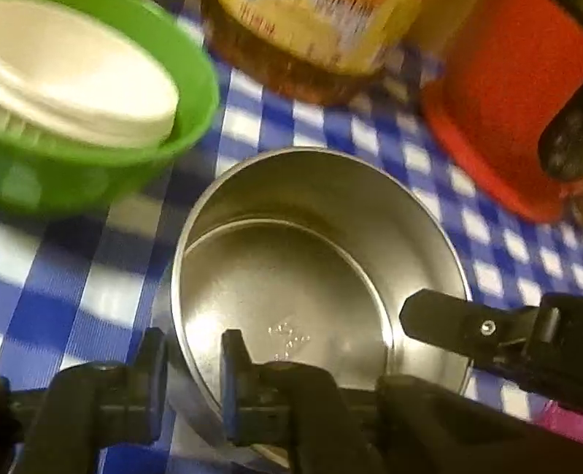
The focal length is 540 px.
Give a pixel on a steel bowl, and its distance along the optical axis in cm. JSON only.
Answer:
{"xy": [284, 273], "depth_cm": 21.7}

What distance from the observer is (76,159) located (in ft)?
0.629

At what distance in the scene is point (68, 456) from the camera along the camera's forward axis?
2.64 inches

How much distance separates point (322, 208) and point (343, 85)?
0.252 m

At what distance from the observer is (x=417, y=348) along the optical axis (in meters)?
0.208

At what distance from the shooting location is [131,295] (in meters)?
0.254

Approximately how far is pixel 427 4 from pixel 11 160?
0.536 m

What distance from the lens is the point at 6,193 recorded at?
0.214 m

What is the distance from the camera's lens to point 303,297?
0.715 feet

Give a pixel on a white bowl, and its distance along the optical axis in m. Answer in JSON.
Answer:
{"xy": [66, 76], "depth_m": 0.279}

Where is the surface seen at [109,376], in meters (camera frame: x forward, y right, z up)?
(0.100, -0.035, -0.028)

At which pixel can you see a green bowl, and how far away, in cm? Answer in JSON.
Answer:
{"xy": [66, 163], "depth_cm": 19.3}

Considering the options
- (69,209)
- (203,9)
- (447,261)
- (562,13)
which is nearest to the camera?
(447,261)

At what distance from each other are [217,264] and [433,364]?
0.092 meters

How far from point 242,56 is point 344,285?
26.1 cm

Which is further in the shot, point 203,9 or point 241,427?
point 203,9

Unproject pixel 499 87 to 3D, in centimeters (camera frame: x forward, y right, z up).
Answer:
(45.3, 19.2, 13.0)

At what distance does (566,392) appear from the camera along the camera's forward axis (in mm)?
136

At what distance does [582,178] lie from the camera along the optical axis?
1.511 ft

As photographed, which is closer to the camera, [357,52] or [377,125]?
[357,52]

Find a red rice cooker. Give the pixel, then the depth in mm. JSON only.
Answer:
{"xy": [562, 61], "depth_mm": 403}
